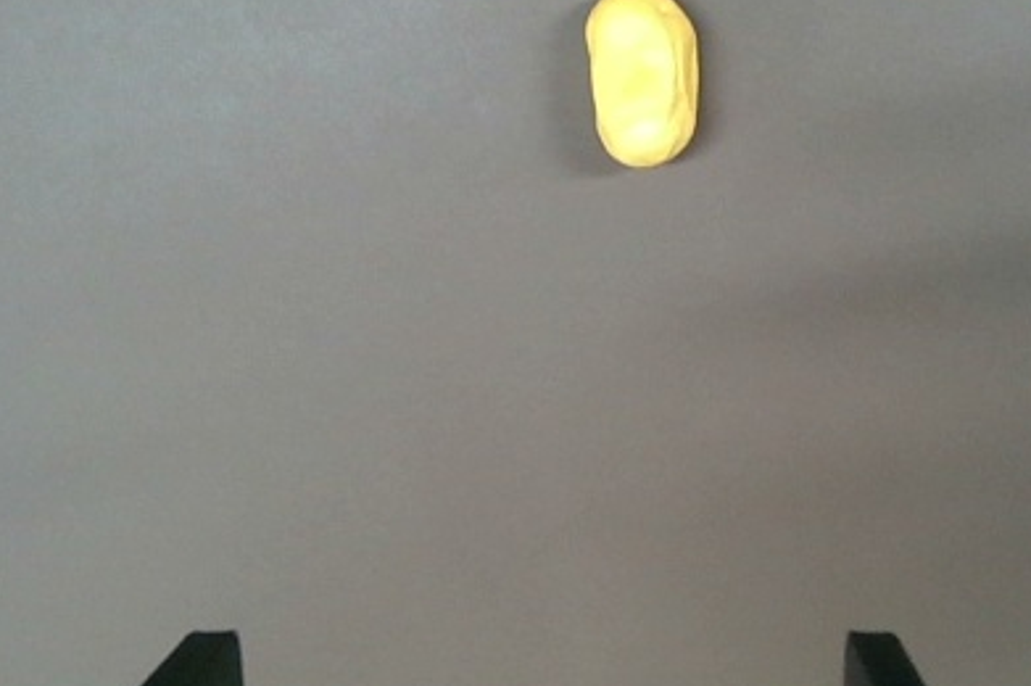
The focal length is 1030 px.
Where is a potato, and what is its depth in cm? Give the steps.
Position in the image: (644, 75)
Endpoints: (589, 75), (700, 75)
Size in the image = 700 - 589 = 111 px
Real size ≈ 5.8 cm
Distance = focal length * real size / size in the image = 1030 * 5.8 / 111 = 53.8 cm
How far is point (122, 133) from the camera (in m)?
0.582
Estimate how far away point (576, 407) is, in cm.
61.2
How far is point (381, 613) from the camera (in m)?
0.651
